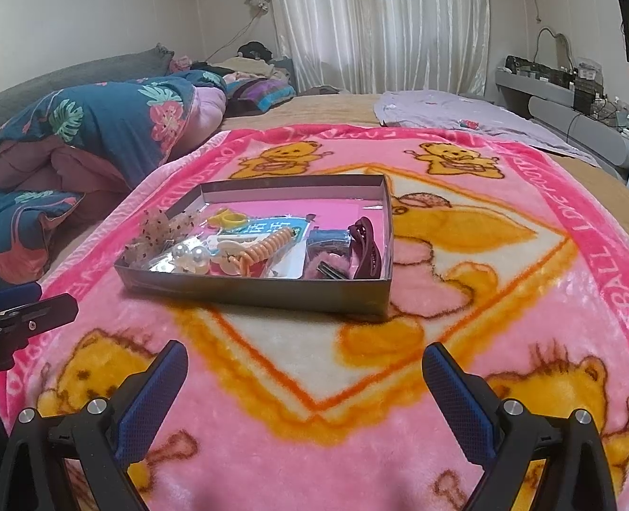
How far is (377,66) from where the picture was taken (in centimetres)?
223.0

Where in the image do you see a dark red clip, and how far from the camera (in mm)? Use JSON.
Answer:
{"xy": [367, 249], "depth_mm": 266}

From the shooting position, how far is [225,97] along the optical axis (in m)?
1.128

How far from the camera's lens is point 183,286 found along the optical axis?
0.264m

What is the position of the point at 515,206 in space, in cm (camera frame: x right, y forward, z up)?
(31.3, 36.9, 7.8)

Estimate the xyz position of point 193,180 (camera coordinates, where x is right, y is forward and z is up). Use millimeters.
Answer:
(-255, 567, 162)

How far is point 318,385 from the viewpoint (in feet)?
0.627

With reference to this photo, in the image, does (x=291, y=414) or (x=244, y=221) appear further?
(x=244, y=221)

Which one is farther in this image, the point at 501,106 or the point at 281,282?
the point at 501,106

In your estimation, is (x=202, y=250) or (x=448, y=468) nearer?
(x=448, y=468)

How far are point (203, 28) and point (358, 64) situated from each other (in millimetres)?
1607

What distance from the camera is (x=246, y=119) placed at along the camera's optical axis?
115.9 centimetres

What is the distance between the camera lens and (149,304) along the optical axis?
27.5 centimetres

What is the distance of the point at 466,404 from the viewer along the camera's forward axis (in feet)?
0.231

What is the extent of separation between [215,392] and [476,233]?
1.096 feet

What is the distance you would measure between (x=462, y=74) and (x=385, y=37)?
0.808 meters

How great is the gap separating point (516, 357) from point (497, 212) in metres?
0.250

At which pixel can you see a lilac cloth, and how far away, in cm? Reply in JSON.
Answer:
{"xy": [464, 119], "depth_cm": 77.0}

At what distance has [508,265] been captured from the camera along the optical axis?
10.67 inches
